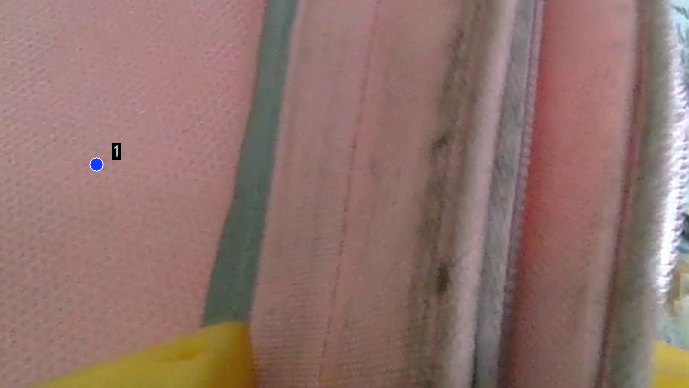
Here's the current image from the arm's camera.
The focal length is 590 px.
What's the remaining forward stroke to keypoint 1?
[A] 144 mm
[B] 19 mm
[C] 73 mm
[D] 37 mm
D
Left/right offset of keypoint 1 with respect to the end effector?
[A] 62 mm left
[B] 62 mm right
A
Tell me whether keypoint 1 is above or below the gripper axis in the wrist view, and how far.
13 mm up
